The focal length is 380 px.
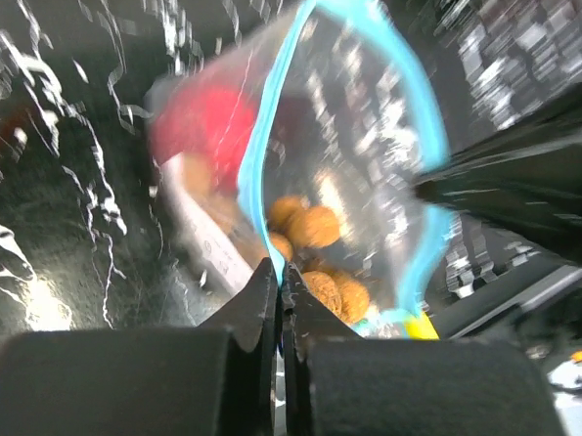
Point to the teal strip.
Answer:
(252, 175)

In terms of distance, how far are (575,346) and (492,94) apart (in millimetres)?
298

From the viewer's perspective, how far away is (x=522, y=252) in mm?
419

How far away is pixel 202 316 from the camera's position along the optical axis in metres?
0.288

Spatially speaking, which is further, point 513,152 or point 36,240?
point 36,240

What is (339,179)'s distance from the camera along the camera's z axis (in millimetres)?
335

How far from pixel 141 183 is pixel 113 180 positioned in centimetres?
1.8

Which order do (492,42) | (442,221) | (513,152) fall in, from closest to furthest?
(513,152) < (442,221) < (492,42)

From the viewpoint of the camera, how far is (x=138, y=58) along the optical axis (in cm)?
27.6

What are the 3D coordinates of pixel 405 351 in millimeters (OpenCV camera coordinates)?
(10, 12, 35)

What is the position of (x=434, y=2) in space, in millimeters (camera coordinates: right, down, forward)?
(144, -216, 382)

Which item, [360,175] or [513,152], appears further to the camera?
[360,175]

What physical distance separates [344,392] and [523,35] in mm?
521

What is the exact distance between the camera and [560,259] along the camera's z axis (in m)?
0.171

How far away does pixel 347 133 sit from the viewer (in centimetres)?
34.0

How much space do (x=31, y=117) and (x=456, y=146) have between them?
14.42 inches

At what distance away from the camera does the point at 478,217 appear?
19.1cm

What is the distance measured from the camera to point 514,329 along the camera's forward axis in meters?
0.406
